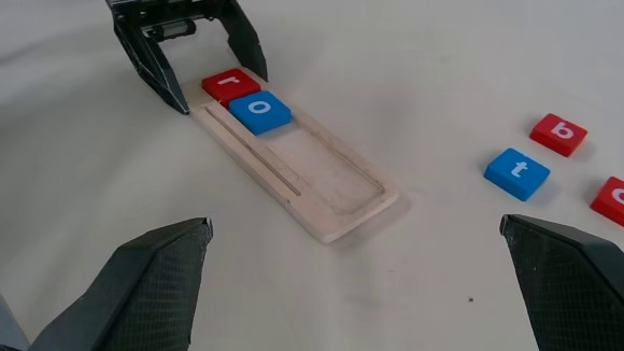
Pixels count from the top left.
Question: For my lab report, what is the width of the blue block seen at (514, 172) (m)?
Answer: The real width of the blue block seen at (514, 172) is roughly 0.031 meters.

